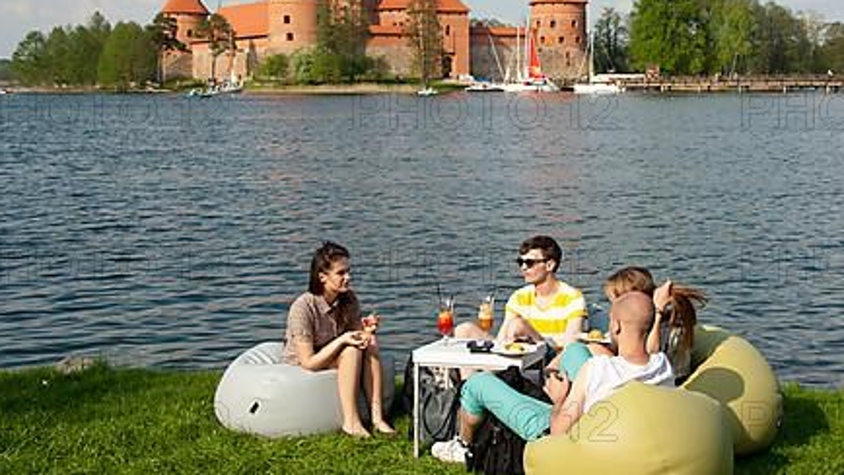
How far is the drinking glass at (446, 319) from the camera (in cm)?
708.6
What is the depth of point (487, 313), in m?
7.398
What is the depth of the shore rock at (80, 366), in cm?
846.9
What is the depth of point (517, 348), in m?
6.523
